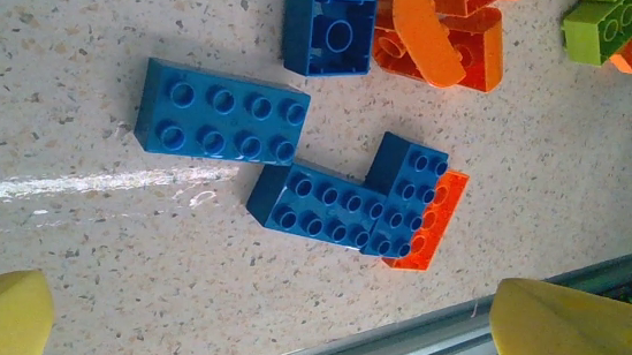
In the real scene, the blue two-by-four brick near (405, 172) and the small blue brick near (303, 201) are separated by 2.4 in, point to point.
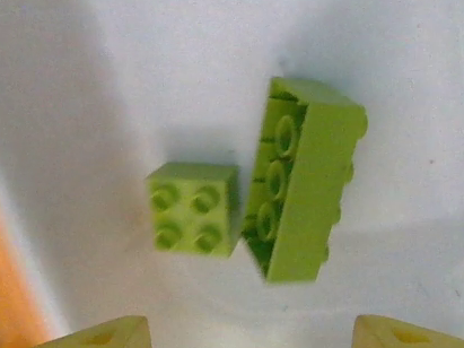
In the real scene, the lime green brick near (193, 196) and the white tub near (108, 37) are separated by 2.8 in, point to point.
